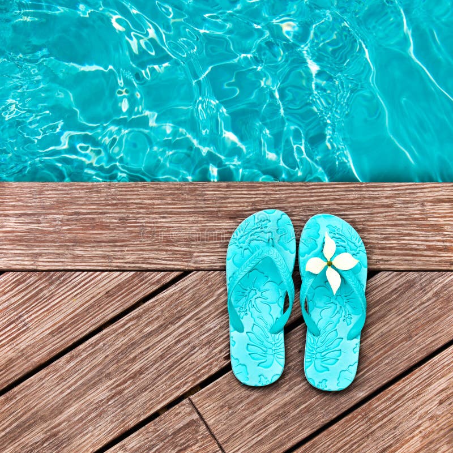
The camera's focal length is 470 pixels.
Please tell me how long the flower petal at (344, 261) is. A rough figure will do.
Approx. 4 centimeters.

How wide do my fingers need to spread to hold the white flower? A rough figure will do.
Approx. 8 centimeters.

If you measured the turquoise flip flop at (331, 299) with a tape, what would you get along its longest side? A rough figure will do.
Approx. 27 centimeters.

I want to know how far the flip flop y strap at (247, 269) is from the flower petal at (344, 261). A rough figure will do.
Approx. 14 centimeters.

Wider than 4 centimeters? I mean the flower petal at (344, 261). True or false?
False.

